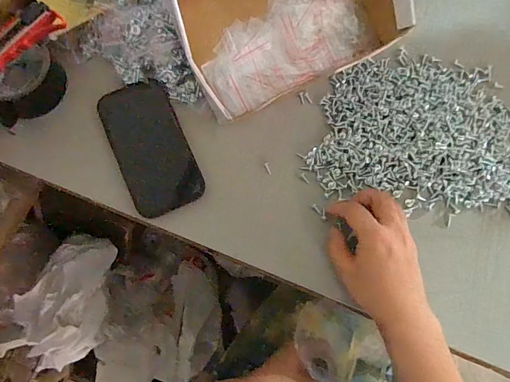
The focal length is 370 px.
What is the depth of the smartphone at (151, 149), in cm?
43.6
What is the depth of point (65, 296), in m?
0.683
